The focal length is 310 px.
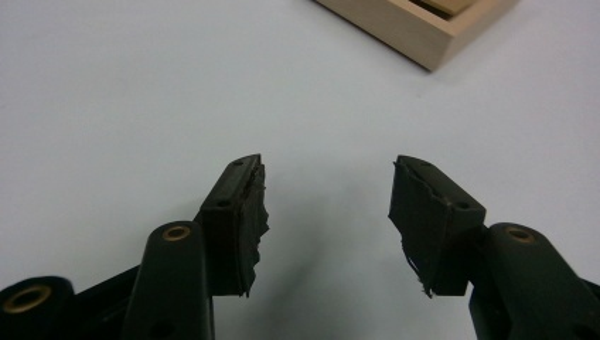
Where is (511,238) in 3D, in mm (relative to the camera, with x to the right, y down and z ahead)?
(46, 15, 66)

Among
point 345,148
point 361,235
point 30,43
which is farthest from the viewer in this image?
point 30,43

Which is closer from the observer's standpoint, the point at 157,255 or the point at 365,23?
the point at 157,255

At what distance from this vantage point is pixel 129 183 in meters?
0.14

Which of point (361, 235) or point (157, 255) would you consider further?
point (361, 235)

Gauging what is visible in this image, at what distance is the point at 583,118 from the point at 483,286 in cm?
17.4

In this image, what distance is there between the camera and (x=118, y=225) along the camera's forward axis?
0.13m

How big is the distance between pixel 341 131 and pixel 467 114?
0.07m

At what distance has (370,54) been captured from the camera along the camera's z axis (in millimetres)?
198

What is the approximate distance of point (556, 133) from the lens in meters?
0.17

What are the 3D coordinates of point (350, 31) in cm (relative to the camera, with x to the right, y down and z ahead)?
(3.4, -9.4, 20.8)

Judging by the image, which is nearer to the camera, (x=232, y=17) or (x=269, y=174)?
(x=269, y=174)

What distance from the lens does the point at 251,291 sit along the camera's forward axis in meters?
0.12

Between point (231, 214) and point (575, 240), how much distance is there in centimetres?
15.7

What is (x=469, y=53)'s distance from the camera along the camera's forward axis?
0.663 ft

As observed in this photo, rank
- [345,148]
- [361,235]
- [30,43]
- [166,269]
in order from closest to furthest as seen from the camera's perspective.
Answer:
1. [166,269]
2. [361,235]
3. [345,148]
4. [30,43]

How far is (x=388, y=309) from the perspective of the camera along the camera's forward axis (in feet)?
0.40

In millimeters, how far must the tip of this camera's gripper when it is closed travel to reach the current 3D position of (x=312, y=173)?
40

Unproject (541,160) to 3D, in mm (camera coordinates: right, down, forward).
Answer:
(127, -5, 160)

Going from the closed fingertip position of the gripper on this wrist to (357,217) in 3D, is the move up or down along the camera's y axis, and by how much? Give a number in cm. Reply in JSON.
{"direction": "down", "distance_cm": 1.9}

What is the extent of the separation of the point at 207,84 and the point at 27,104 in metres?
0.10

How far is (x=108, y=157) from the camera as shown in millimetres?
151

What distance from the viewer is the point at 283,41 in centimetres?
20.1

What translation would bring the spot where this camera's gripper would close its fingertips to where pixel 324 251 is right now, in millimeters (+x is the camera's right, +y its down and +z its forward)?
(1, 33, 20)

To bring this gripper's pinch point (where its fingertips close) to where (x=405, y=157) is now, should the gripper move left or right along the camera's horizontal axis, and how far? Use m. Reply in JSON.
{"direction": "right", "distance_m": 0.024}

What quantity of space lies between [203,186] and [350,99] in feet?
0.31

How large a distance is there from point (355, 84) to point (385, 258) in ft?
0.34
